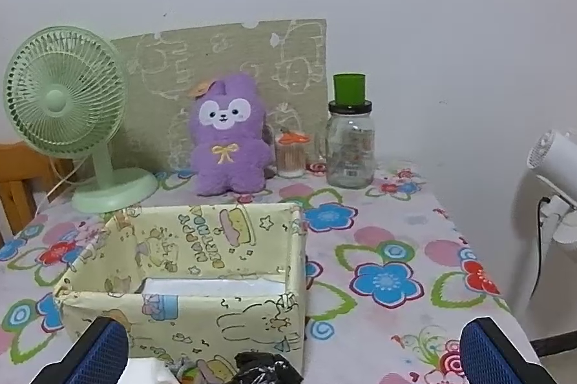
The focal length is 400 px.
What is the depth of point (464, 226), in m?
0.869
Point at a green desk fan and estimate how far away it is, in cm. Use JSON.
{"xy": [65, 78], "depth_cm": 50.4}
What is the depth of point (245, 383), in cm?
25.8
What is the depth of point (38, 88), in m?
0.502
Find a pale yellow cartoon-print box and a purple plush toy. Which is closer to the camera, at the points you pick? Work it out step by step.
Pale yellow cartoon-print box: pixel (180, 241), depth ≈ 41.4 cm
Purple plush toy: pixel (230, 157), depth ≈ 65.5 cm
Depths: 41.4 < 65.5
Closer: pale yellow cartoon-print box
